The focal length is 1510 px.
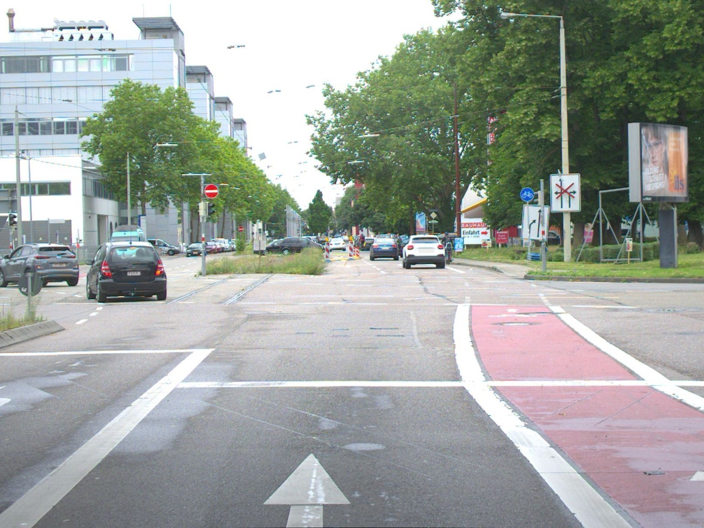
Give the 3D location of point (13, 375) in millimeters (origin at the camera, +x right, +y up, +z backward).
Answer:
(-3926, -1286, -17487)

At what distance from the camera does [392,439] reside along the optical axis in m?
11.6

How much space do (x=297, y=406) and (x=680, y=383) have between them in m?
4.33

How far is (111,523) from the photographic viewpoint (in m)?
8.33

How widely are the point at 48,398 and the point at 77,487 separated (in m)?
5.45

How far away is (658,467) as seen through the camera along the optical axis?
10277 mm

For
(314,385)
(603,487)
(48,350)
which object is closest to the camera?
(603,487)

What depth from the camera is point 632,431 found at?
12044 millimetres

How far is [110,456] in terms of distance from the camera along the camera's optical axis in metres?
10.9

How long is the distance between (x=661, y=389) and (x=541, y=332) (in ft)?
28.8

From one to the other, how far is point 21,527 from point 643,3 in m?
74.2

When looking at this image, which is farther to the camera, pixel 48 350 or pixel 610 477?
pixel 48 350

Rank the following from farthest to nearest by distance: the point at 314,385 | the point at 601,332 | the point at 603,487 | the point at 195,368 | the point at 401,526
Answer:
1. the point at 601,332
2. the point at 195,368
3. the point at 314,385
4. the point at 603,487
5. the point at 401,526

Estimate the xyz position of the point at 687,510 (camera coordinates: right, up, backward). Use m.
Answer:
(1.95, -1.42, -8.77)

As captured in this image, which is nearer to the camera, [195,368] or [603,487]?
[603,487]

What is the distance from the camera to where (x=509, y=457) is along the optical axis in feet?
35.1

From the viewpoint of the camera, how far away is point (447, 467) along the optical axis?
1031 cm

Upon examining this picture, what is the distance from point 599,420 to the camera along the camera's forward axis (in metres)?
12.8

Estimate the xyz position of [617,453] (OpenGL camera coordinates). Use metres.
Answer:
(1.91, -1.36, -10.87)

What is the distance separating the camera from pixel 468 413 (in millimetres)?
13279

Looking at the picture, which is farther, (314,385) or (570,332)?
(570,332)

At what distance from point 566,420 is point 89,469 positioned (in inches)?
168

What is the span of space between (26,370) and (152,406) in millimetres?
4742
